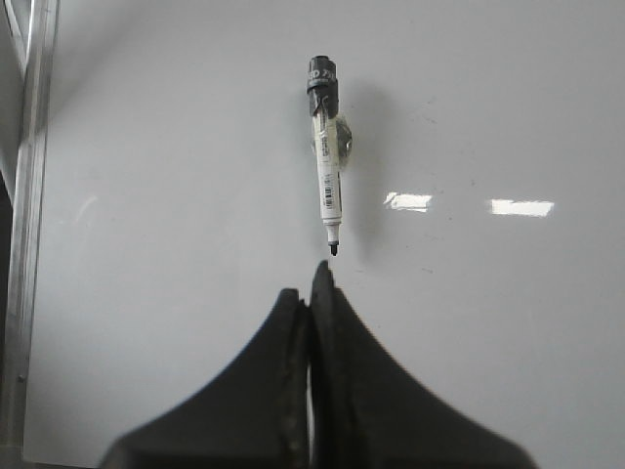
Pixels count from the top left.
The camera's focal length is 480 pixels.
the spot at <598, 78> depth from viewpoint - 345 mm.
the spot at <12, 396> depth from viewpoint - 366 mm.
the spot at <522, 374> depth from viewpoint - 331 mm.
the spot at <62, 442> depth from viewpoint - 360 mm.
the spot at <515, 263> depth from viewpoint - 336 mm.
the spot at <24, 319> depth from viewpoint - 365 mm.
